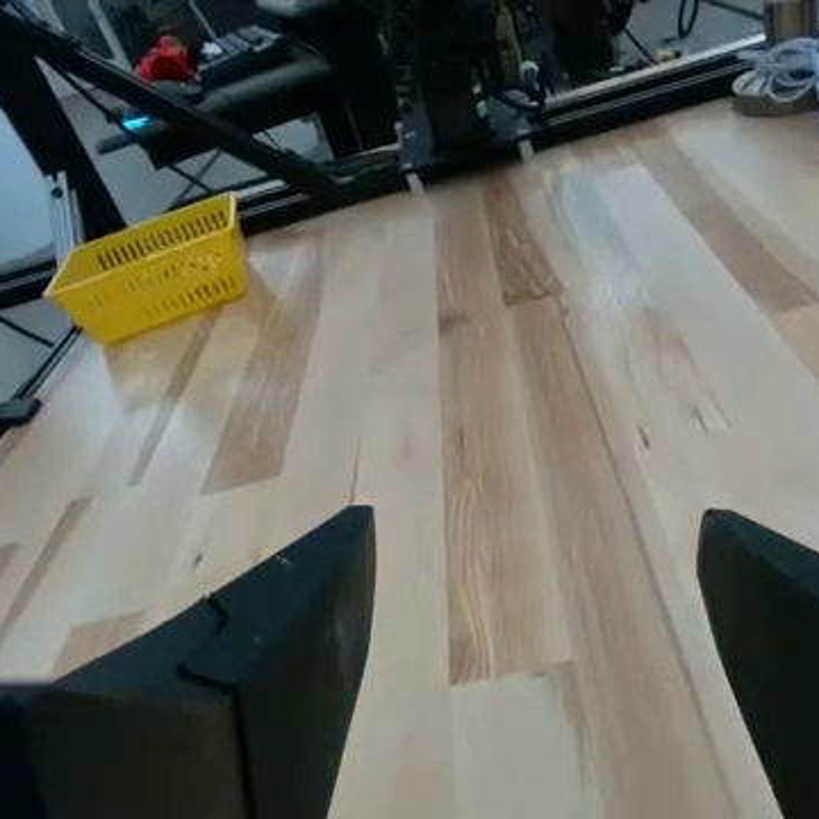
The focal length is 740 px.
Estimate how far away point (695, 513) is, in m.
0.287
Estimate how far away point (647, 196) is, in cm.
54.3
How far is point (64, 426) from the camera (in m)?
0.495
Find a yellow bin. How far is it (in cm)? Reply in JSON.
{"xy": [142, 276], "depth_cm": 57.1}
